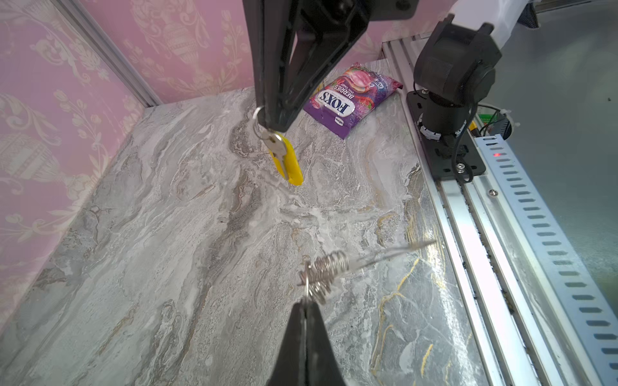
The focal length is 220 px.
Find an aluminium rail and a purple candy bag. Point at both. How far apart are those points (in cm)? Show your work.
Aluminium rail: pixel (468, 234), depth ≈ 28.4 cm
Purple candy bag: pixel (351, 96), depth ≈ 43.5 cm
Offset in the image plane ≈ 25.9 cm
Depth offset = 43.5 - 28.4 = 15.1 cm
Distance = √(offset in the image plane² + depth offset²) = √(25.9² + 15.1²) = 30.0 cm
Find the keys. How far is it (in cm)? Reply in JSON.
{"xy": [279, 150], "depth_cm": 13.0}
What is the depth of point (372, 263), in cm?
29.1
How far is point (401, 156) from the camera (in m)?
0.37
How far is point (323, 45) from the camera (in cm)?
13.0
